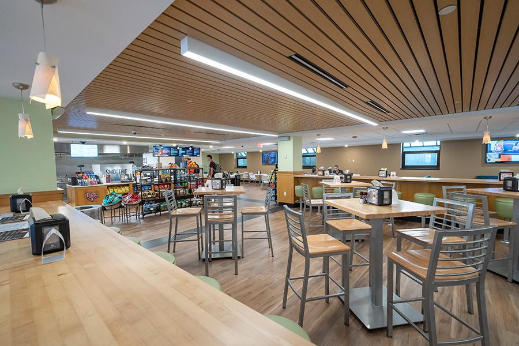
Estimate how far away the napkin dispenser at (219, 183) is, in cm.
383.4
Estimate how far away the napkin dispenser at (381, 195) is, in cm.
238.1
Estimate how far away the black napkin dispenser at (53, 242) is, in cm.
132.7
